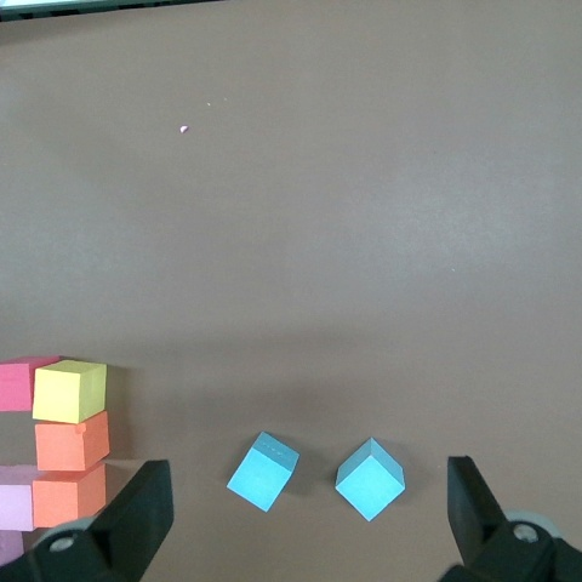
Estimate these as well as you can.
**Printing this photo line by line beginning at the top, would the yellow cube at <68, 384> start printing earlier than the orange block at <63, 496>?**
Yes.

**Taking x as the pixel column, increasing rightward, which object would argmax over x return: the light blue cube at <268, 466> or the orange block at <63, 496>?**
The light blue cube.

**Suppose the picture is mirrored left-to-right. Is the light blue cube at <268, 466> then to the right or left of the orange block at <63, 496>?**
Left.

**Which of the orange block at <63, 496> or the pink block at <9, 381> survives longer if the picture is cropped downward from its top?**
The orange block.

